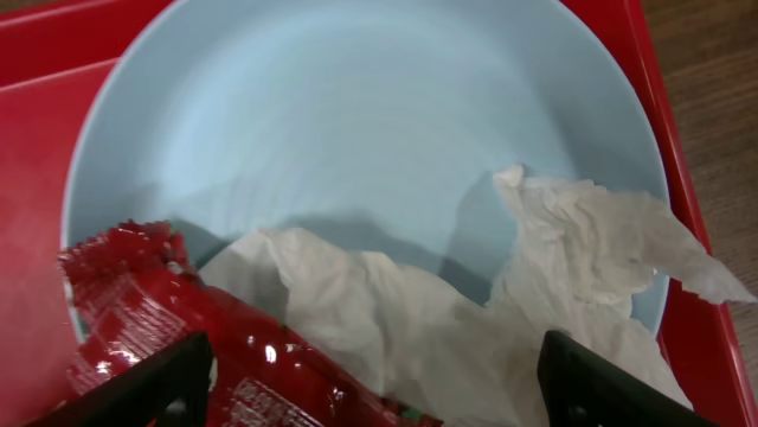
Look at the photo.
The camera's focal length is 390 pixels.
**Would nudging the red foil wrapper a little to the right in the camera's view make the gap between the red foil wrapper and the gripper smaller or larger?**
smaller

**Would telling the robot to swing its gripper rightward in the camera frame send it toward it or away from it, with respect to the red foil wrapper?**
away from it

